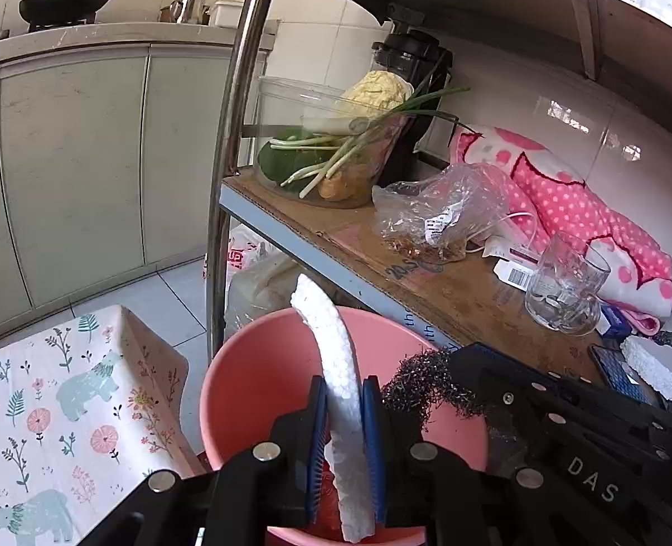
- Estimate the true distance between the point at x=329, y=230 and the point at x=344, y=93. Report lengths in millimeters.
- About 207 millimeters
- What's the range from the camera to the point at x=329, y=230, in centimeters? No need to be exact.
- About 41 centimeters
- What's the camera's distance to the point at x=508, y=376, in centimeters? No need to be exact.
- About 13 centimeters
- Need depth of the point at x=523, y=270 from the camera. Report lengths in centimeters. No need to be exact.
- About 38 centimeters
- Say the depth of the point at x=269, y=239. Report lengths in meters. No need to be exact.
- About 0.46 meters
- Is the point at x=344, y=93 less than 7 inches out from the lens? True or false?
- False
